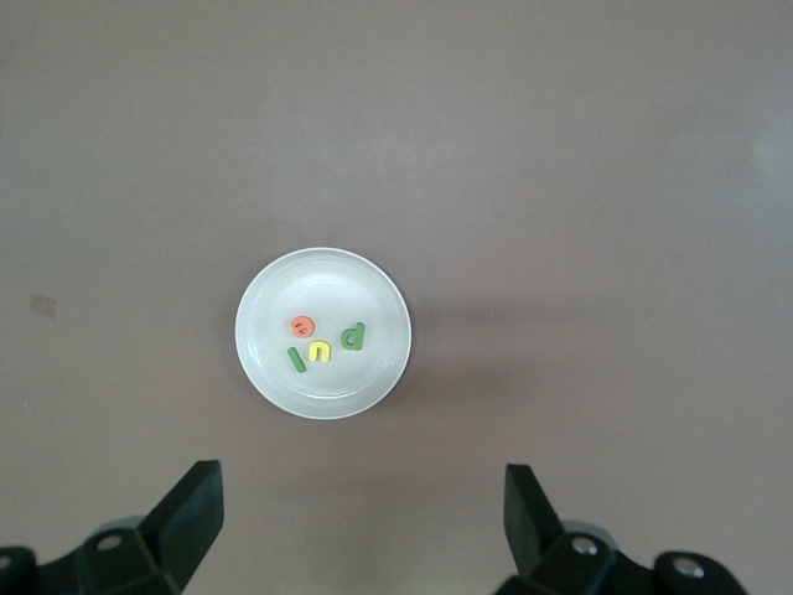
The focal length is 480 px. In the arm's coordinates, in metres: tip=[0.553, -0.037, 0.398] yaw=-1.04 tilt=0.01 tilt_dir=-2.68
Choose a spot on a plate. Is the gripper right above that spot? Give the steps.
Plate: pixel (324, 319)
Going straight down, the gripper lands at: (387, 309)
Gap right in the picture ≈ -0.074 m
Gap up in the picture ≈ -0.011 m
Picture right, in the arm's axes = (cos(yaw), sin(yaw)) = (cos(-1.04), sin(-1.04)) = (0.506, -0.862)
Picture up, in the arm's axes = (-sin(yaw), cos(yaw)) = (0.862, 0.506)
Move = gap right × picture right + gap up × picture up = -0.074 × (0.506, -0.862) + (-0.011) × (0.862, 0.506) = (-0.047, 0.058) m
Target = tip + move = (0.553, -0.037) + (-0.047, 0.058) = (0.506, 0.021) m
Length of the move = √((-0.047)² + 0.058²) = 0.075 m
Lined up (within 0.02 m)? 0.075 ≥ 0.02, so no
